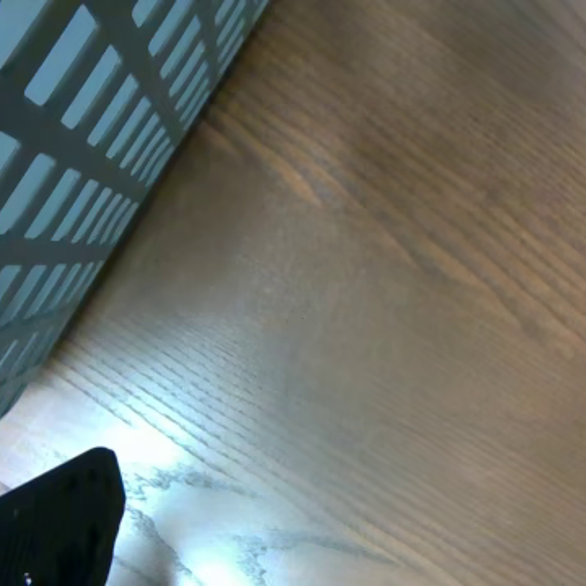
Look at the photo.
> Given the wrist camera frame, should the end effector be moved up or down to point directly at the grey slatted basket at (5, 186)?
up
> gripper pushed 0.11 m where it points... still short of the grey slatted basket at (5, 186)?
no
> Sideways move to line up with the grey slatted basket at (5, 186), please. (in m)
left by 0.098
